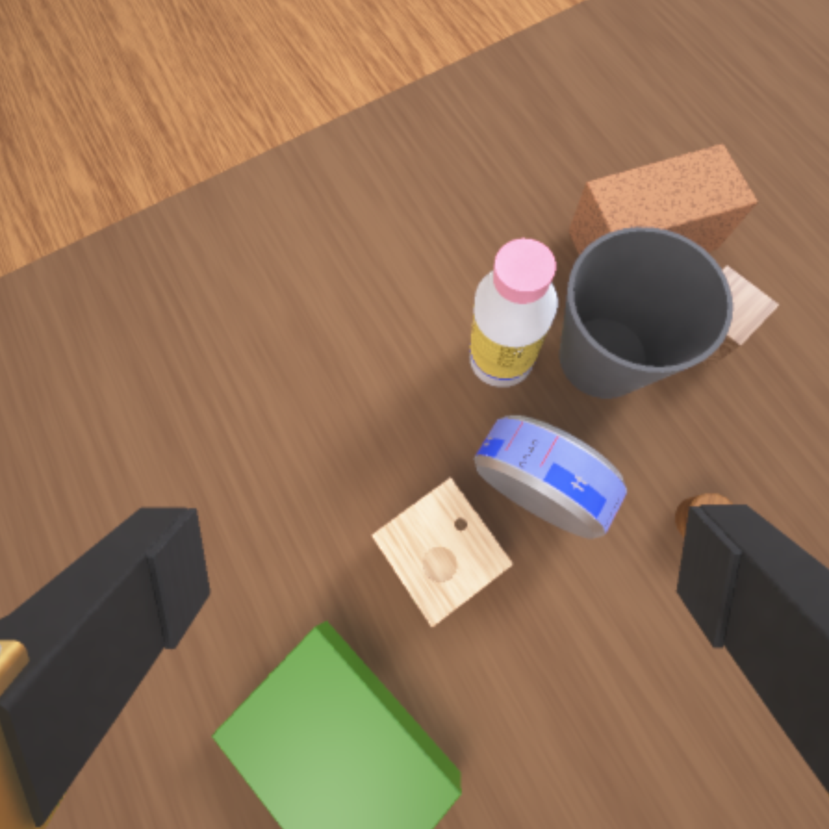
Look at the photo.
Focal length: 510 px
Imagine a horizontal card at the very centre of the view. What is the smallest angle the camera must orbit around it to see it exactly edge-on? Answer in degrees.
74 deg.
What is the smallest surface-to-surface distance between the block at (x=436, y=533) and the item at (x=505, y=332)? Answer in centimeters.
8 centimeters.
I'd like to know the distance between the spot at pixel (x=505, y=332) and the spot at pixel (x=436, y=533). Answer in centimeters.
12 centimeters.
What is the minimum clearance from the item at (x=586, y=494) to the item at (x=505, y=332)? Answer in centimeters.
4 centimeters.
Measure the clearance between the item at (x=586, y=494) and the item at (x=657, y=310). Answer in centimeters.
5 centimeters.
